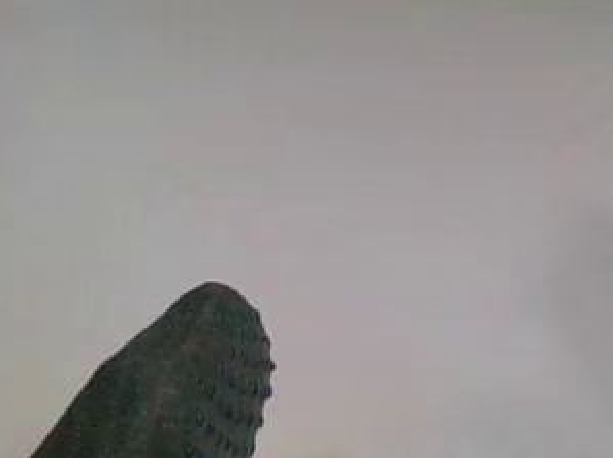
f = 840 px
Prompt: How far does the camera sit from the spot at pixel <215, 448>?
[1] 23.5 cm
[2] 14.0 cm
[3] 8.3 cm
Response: [3]

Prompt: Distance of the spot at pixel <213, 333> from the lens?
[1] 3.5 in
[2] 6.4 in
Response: [1]

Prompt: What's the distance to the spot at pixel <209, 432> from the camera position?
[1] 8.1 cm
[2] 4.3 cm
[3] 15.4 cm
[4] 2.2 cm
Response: [1]

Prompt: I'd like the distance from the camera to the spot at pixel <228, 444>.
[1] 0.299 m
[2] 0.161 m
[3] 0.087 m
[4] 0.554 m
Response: [3]

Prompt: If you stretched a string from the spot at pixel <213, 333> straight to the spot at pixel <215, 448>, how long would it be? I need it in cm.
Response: 1.2 cm.

